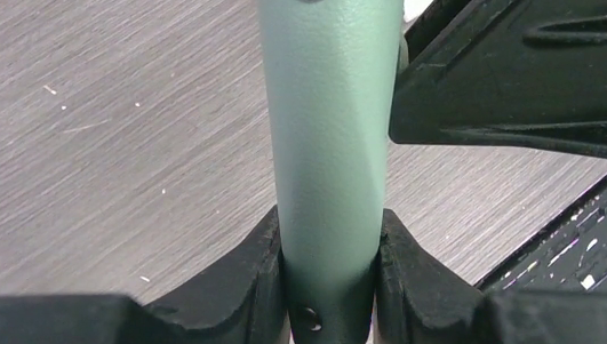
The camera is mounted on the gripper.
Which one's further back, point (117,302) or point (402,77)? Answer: Point (402,77)
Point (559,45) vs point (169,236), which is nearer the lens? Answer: Point (559,45)
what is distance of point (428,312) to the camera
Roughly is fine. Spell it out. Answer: Seventy millimetres
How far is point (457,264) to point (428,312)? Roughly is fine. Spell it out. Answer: Three hundred seventy-four millimetres
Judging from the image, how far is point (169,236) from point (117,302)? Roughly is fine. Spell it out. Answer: Three hundred seventy-four millimetres
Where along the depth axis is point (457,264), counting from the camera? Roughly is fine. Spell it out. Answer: Four hundred twenty millimetres
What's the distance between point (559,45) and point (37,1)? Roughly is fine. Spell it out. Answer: Four hundred twenty-four millimetres
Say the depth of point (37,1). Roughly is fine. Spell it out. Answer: Four hundred three millimetres
